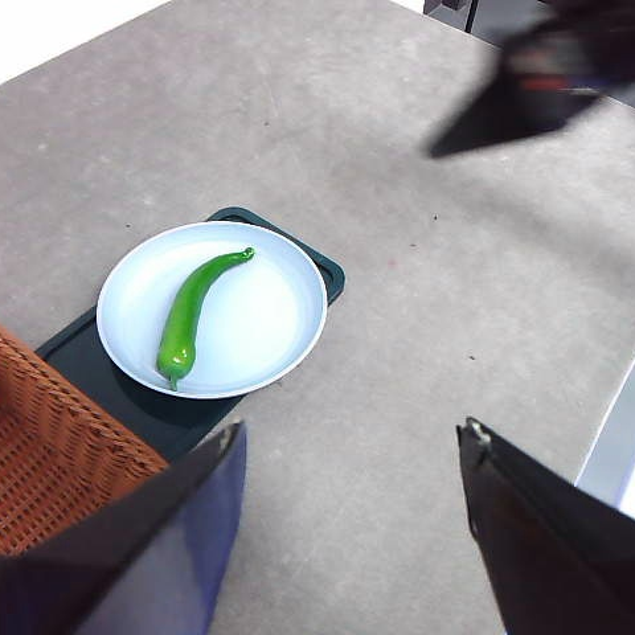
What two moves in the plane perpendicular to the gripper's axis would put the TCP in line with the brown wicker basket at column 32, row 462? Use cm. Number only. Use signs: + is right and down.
(-24.2, 18.8)

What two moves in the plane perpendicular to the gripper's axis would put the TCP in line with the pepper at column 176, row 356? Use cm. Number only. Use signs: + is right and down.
(-14.7, 13.1)

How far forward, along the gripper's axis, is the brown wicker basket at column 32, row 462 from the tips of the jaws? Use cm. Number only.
27.2

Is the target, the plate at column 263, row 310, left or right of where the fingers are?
left

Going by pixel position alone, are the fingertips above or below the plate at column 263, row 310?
below

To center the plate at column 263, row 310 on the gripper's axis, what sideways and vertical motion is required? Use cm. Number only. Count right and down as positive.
(-8.7, 12.1)

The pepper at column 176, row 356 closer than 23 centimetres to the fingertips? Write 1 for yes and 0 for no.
0

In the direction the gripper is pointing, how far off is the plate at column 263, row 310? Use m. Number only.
0.422

